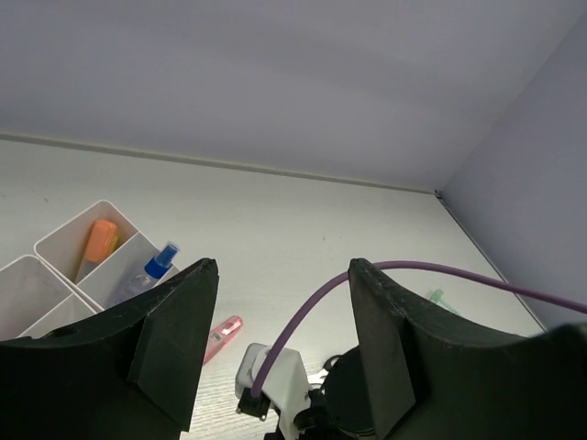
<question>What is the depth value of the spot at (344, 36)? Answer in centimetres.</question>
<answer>66.5</answer>
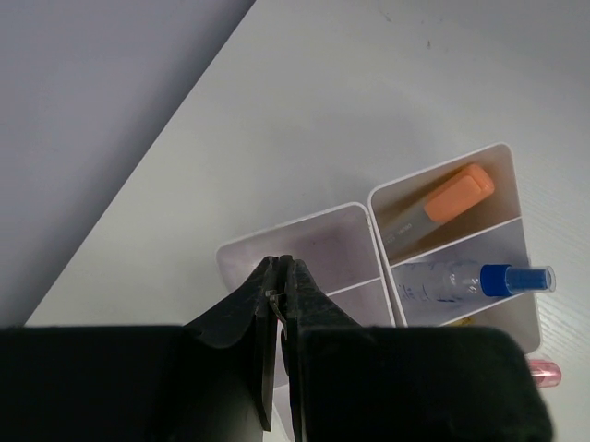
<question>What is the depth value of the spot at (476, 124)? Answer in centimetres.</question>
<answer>35.5</answer>
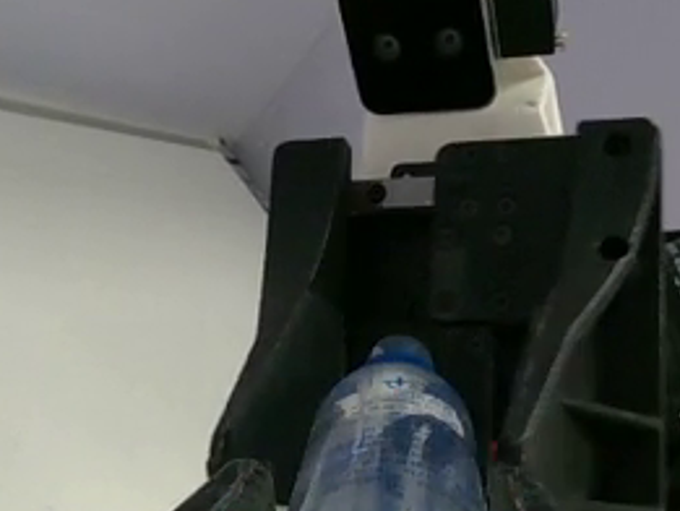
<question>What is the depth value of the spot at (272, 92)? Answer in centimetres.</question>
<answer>106.4</answer>
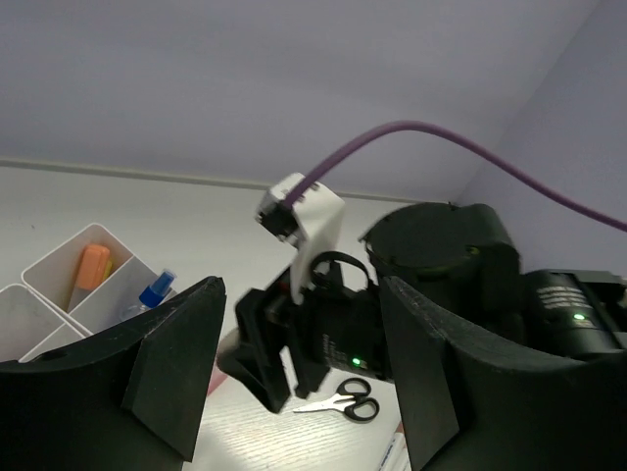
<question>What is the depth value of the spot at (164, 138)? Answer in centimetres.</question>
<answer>68.2</answer>
